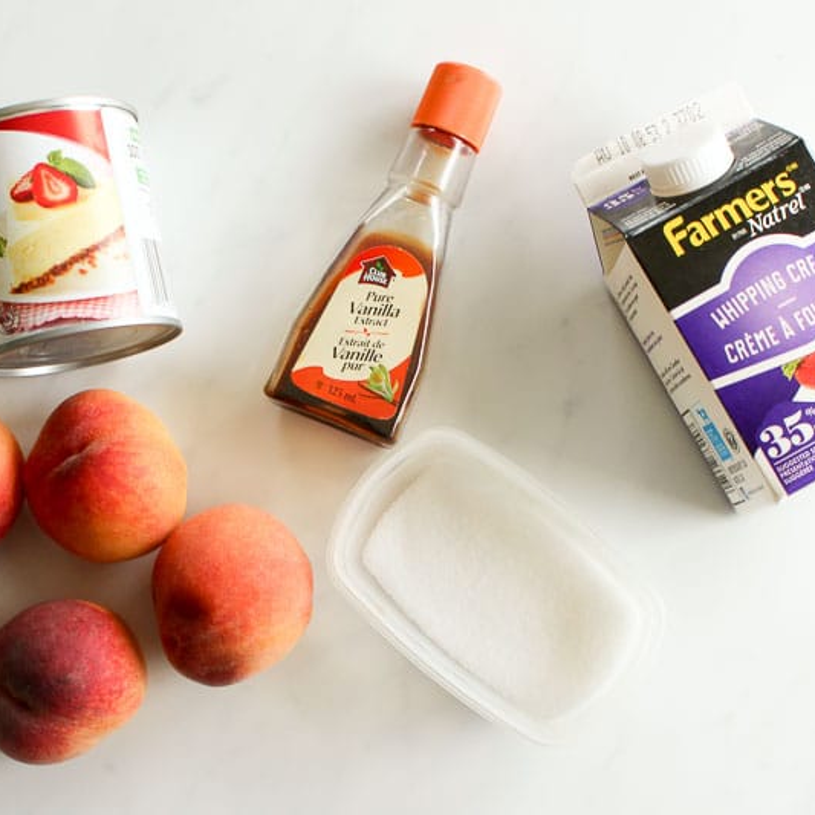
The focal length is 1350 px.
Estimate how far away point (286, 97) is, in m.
0.54
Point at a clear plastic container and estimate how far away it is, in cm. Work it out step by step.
Position in the image: (488, 584)
Edges: (360, 480), (613, 682)
Span in pixels = √((613 - 360)² + (682 - 480)²) = 324 px
True span ≈ 12.3 cm
Distance from the camera = focal length · true span / span in pixels = 1350 · 12.3 / 324 = 51.2 cm
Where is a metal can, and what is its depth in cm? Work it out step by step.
Position in the image: (52, 234)
Edges: (28, 103), (80, 366)
Span in pixels = √((80 - 28)² + (366 - 103)²) = 268 px
True span ≈ 9.1 cm
Distance from the camera = focal length · true span / span in pixels = 1350 · 9.1 / 268 = 45.8 cm
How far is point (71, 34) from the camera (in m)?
0.54
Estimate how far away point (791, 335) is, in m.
0.46
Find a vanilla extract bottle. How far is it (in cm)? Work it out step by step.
Position in the image: (387, 274)
Edges: (326, 421), (473, 69)
Span in pixels = √((473 - 326)² + (421 - 69)²) = 381 px
True span ≈ 14.2 cm
Distance from the camera = focal length · true span / span in pixels = 1350 · 14.2 / 381 = 50.3 cm
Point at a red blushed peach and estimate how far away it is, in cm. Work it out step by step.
Position in the image: (230, 594)
Edges: (205, 684), (254, 508)
Span in pixels = √((254 - 205)² + (684 - 508)²) = 183 px
True span ≈ 6.3 cm
Distance from the camera = focal length · true span / span in pixels = 1350 · 6.3 / 183 = 46.5 cm
